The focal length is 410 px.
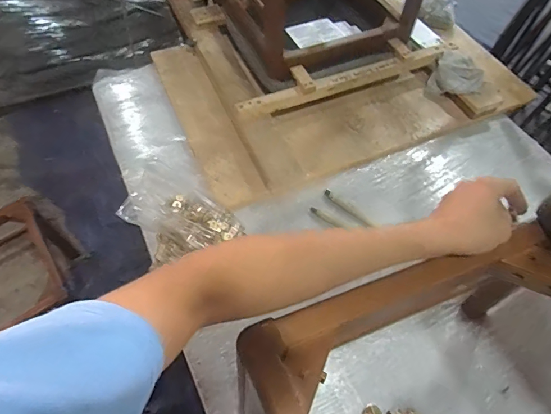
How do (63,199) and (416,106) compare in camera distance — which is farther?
(63,199)

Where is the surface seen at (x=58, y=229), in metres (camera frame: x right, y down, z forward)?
(-0.850, 0.087, 1.624)

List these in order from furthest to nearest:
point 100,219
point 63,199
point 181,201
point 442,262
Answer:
1. point 63,199
2. point 100,219
3. point 181,201
4. point 442,262

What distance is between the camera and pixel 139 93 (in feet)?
3.819

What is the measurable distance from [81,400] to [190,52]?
111.6 cm

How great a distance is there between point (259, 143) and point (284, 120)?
97 millimetres

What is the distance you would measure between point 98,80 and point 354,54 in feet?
2.429

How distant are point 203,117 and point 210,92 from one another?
0.080m

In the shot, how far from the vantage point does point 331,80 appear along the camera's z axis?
1.069 meters

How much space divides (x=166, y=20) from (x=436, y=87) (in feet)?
4.664

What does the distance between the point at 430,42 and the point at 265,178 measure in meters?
0.662

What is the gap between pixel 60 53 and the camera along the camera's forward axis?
2010 mm

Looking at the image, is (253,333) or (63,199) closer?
(253,333)

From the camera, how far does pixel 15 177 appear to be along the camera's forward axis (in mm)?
2053

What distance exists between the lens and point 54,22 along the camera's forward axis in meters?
1.915

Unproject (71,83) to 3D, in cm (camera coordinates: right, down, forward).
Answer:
(-104.1, -63.0, 211.3)

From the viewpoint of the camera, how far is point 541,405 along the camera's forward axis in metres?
0.736

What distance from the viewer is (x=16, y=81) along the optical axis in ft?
6.613

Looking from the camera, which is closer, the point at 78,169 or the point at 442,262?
the point at 442,262

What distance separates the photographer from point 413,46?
1169 mm

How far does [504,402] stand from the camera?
719mm

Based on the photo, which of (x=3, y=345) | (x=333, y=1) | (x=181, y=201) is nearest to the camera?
(x=3, y=345)

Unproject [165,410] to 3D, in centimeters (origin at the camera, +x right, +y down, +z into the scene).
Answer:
(-37.6, 69.3, 142.3)
